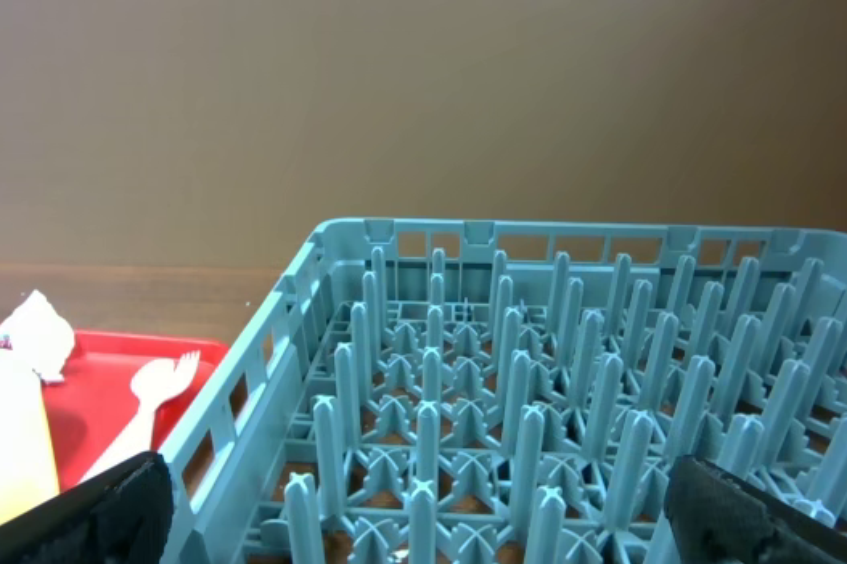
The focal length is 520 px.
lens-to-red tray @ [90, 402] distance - 0.400 m
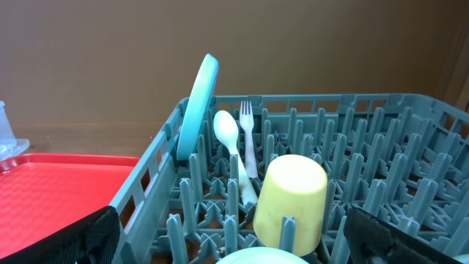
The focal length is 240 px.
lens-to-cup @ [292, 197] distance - 0.213 m
